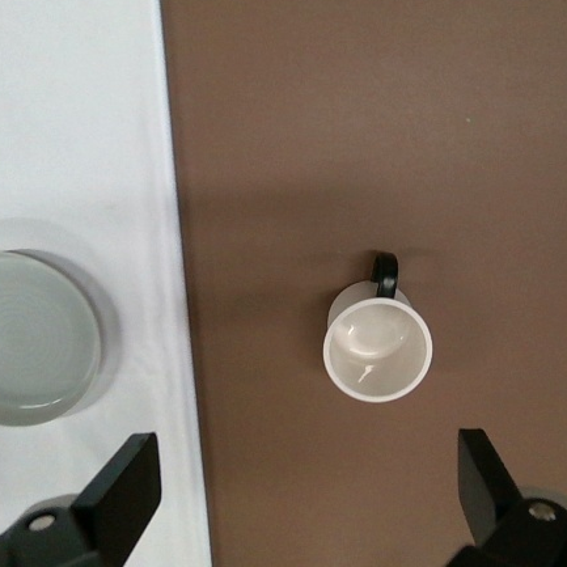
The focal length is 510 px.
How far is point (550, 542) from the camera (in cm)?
9.4
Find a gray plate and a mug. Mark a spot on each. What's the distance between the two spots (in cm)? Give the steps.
Gray plate: at (8, 335), depth: about 51.4 cm
Mug: at (377, 350), depth: about 52.4 cm
Difference in the image plane: about 37.9 cm
Depth difference = 52.4 - 51.4 = 1.0 cm
Distance = sqrt(difference in the image plane^2 + depth difference^2) = sqrt(37.9^2 + 1.0^2) = 37.9 cm
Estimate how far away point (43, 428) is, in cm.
54.1
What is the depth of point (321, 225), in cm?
50.1
